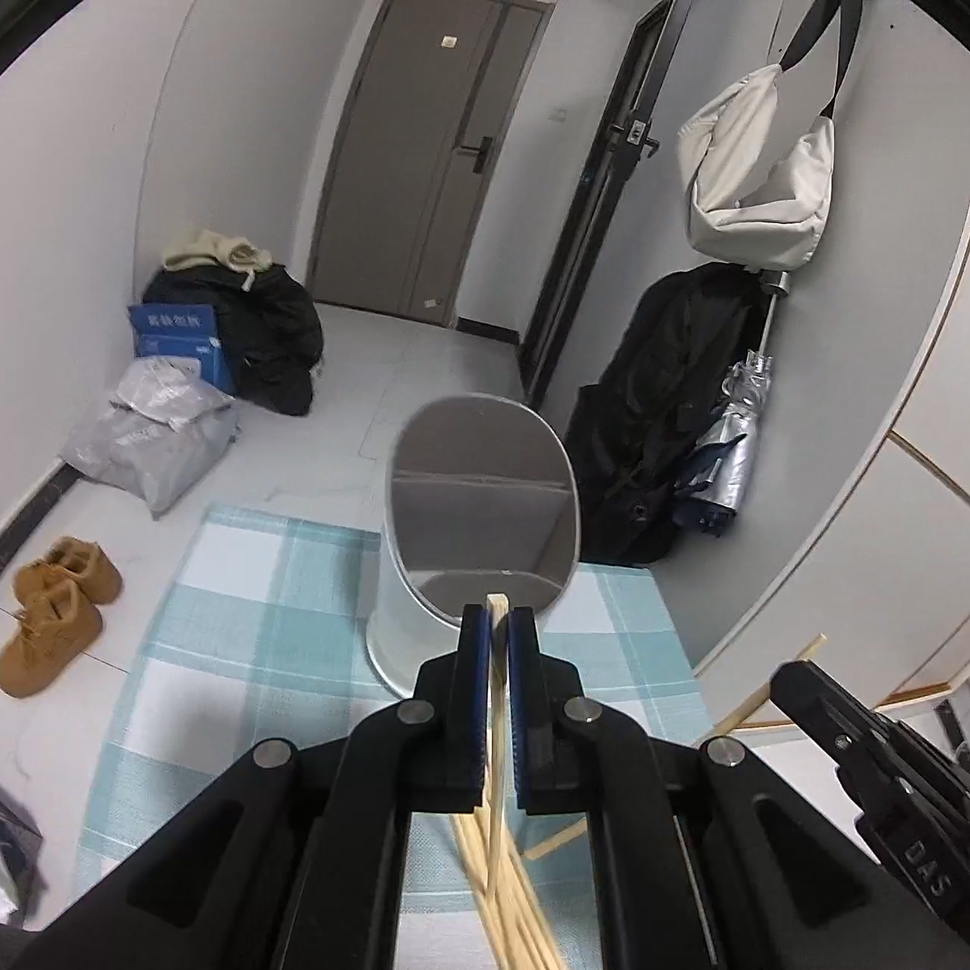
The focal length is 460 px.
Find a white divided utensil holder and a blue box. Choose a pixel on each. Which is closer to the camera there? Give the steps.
White divided utensil holder: at (474, 538), depth ≈ 27.1 cm
Blue box: at (175, 336), depth ≈ 94.7 cm
Comparison: 27.1 < 94.7
Closer to the camera: white divided utensil holder
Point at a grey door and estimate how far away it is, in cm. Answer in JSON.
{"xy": [436, 150], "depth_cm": 178.6}
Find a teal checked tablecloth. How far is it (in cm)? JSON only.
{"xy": [250, 598], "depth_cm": 31.1}
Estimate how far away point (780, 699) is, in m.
0.132
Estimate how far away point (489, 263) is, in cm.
218.9
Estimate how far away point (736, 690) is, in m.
0.548
